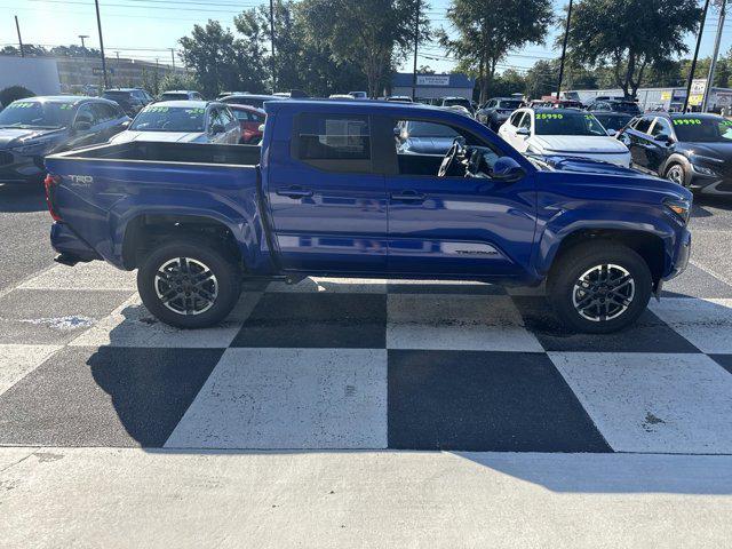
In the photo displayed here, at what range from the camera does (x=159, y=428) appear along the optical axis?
3.38 metres

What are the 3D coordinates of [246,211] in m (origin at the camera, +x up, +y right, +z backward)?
(0.52, -0.99, -4.42)

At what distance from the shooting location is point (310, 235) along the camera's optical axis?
4508mm

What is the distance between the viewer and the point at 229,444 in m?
3.23

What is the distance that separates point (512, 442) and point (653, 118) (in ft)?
37.0

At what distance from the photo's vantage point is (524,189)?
4.36m

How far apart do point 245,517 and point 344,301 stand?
9.69ft

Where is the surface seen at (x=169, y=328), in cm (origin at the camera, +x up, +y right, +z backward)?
(-48, -175, -477)

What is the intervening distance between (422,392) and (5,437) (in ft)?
8.69

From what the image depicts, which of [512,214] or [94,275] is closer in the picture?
[512,214]

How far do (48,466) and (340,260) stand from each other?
2538 mm

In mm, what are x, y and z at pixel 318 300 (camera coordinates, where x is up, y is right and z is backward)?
(-262, -483, -5457)

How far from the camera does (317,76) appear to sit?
42.3 metres

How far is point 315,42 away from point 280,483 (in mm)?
32284

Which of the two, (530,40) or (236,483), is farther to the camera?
(530,40)

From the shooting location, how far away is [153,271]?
15.0ft

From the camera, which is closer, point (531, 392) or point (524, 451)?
point (524, 451)

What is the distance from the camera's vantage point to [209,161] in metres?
5.82

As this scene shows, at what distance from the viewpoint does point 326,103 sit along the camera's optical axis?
447 cm

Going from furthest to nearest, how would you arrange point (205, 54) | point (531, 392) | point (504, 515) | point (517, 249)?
1. point (205, 54)
2. point (517, 249)
3. point (531, 392)
4. point (504, 515)

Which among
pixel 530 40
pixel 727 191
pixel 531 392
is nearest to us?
pixel 531 392

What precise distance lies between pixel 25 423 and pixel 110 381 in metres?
0.61

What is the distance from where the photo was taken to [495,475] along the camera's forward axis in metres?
2.96
